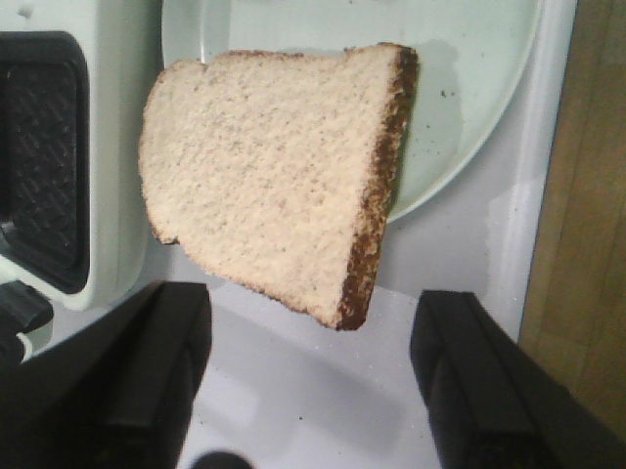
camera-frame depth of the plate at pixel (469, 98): 0.191 m
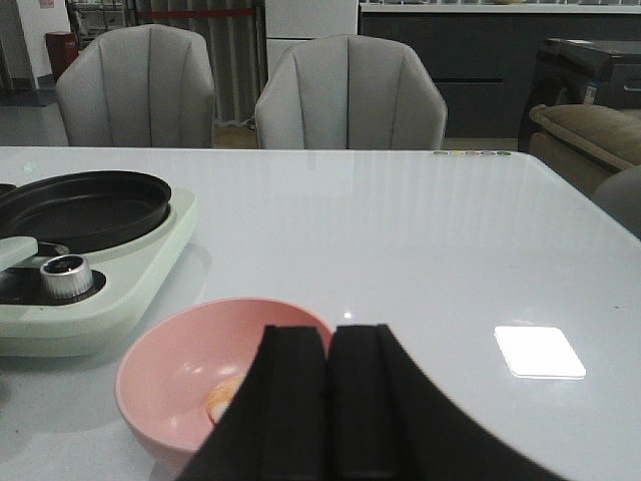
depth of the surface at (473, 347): 0.414 m
